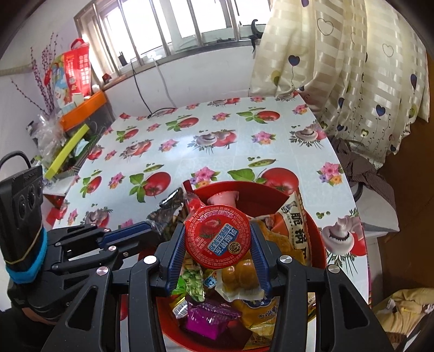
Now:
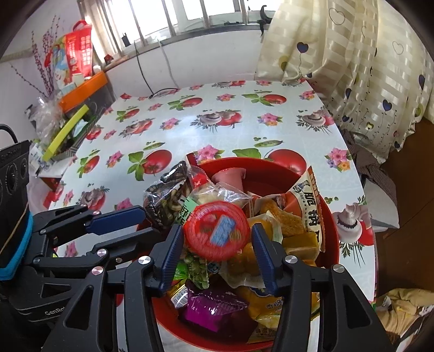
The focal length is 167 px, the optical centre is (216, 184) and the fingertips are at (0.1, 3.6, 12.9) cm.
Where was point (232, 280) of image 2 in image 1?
[226, 294]
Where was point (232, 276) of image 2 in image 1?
[226, 291]
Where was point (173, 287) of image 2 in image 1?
[174, 300]
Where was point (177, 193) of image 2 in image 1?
[175, 217]
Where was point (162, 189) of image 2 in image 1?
[163, 215]
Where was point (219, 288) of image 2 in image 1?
[215, 300]
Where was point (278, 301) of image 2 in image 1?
[269, 312]
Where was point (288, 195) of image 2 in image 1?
[277, 216]
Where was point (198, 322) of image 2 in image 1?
[197, 331]
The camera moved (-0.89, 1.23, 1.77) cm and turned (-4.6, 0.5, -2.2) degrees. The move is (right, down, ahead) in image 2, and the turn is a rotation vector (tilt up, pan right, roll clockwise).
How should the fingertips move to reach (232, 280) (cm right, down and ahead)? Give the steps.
In image 1: (226, 294)
Lens distortion: significant, but it mostly cancels in the depth
Without the rotation = (226, 294) rotated by (4.6, -0.5, 2.2) degrees = (220, 276)
Parallax in x = 220 - 232 = -12 px
Pixels from centre = 220 - 216 = 4 px
Depth = (focal length * move right - pixels from centre * move ahead) / parallax = (167 * (-0.89) - 4 * 1.77) / (-12) = (-148.63 - 7.08) / (-12) = -155.71 / (-12) = 13.0 cm
Right of the camera ~ 1.4 cm
Down from the camera ~ 8.5 cm
Offset = (right, down, depth) - fingertips = (1.4, 8.5, 13.0) - (0.1, 3.6, 12.9) = (1.3, 4.9, 0.1) cm
Between the fingers? no
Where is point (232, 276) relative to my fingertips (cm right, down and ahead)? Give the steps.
In image 1: (226, 291)
Lens distortion: significant, but it mostly cancels in the depth
Without the rotation = (226, 291) rotated by (4.6, -0.5, 2.2) degrees = (220, 273)
Parallax in x = 220 - 232 = -12 px
Pixels from centre = 220 - 216 = 4 px
Depth = (focal length * move right - pixels from centre * move ahead) / parallax = (167 * (-0.89) - 4 * 1.77) / (-12) = (-148.63 - 7.08) / (-12) = -155.71 / (-12) = 13.0 cm
Right of the camera ~ 1.3 cm
Down from the camera ~ 8.1 cm
Offset = (right, down, depth) - fingertips = (1.3, 8.1, 13.0) - (0.1, 3.6, 12.9) = (1.2, 4.5, 0.1) cm
Between the fingers? no
